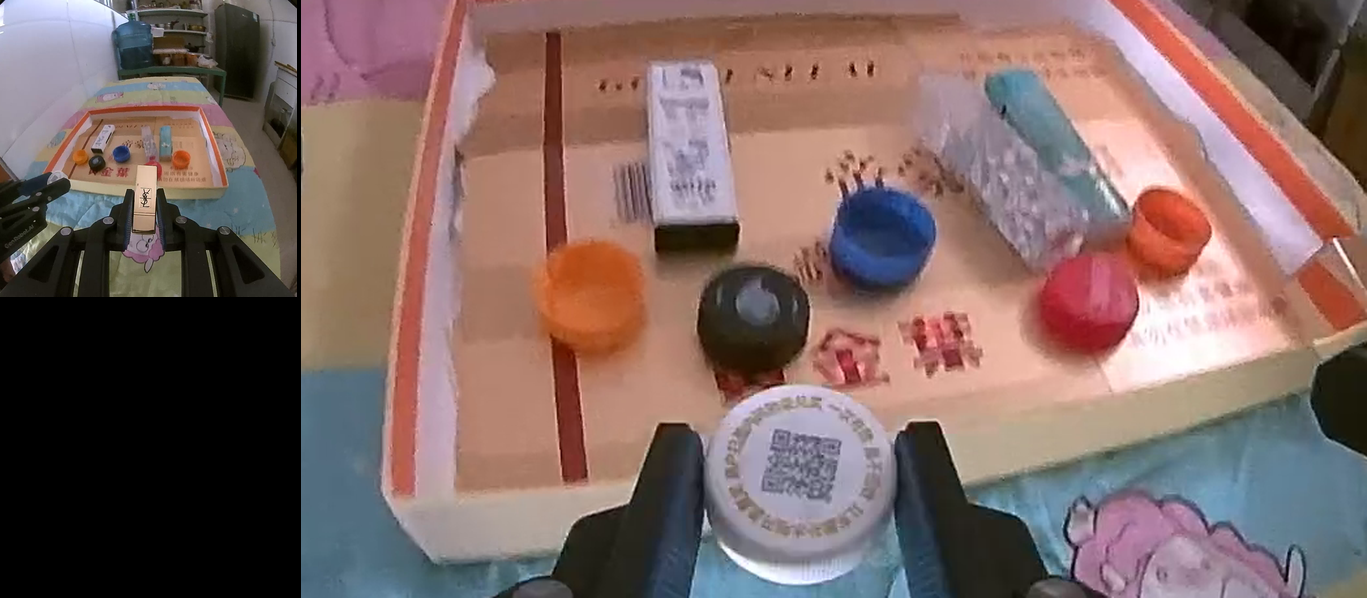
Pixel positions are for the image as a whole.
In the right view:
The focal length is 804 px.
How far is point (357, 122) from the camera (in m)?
0.26
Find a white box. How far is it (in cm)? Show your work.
Position in the image: (693, 157)
Edge pixels: (644, 162), (731, 153)
Size in pixels = sqrt((731 - 644)**2 + (162 - 153)**2) = 87 px
Physical size ~ 2.7 cm
Distance = focal length * physical size / size in pixels = 804 * 2.7 / 87 = 25.0 cm
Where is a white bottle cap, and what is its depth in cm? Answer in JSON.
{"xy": [798, 488], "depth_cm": 11.3}
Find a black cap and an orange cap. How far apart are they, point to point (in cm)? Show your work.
Black cap: at (756, 313), depth ~ 20.5 cm
Orange cap: at (590, 292), depth ~ 20.6 cm
Difference across the image ~ 4.4 cm
Depth difference = 20.6 - 20.5 = 0.1 cm
Distance = sqrt(difference across the image**2 + depth difference**2) = sqrt(4.4**2 + 0.1**2) = 4.4 cm
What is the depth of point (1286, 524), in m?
0.18
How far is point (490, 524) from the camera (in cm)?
14.7
